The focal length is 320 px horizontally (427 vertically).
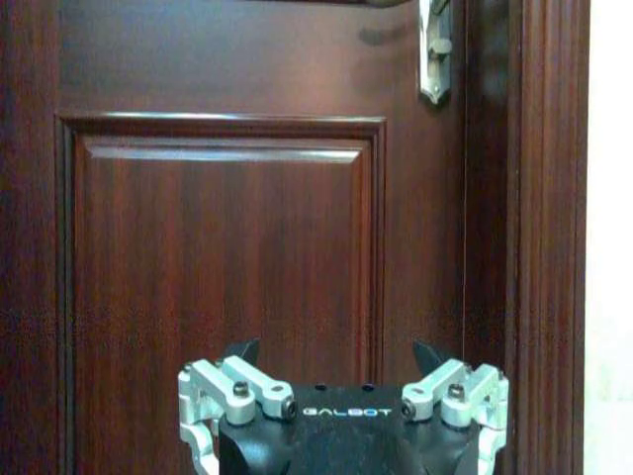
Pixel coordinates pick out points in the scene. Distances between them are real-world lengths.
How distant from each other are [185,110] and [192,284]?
18.3 centimetres

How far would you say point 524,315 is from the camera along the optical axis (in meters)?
0.353

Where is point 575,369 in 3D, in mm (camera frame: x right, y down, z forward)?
(269, 101, 341)

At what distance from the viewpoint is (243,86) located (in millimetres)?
450

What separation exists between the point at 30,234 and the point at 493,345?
623 millimetres

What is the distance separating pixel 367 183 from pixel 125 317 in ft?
1.224

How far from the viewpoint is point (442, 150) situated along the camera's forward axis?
1.507 ft

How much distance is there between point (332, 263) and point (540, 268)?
0.250 metres

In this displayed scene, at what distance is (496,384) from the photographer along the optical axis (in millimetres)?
140

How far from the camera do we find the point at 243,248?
0.457 metres

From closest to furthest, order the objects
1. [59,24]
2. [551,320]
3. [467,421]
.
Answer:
[467,421] → [551,320] → [59,24]

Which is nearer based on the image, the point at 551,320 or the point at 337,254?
the point at 551,320

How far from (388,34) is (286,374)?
39.4cm

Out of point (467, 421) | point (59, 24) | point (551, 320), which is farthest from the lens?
point (59, 24)

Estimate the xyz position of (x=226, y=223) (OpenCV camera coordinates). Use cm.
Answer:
(-13.6, -2.0, 45.5)

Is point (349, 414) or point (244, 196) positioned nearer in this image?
point (349, 414)

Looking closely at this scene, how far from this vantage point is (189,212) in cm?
45.2

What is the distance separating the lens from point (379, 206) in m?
0.460

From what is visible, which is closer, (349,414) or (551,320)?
(349,414)

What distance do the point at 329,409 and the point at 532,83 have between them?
363 mm

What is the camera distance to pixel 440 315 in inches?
18.25

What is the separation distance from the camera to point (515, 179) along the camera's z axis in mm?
363

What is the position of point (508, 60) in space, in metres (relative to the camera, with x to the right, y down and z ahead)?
(0.215, -0.157, 0.369)
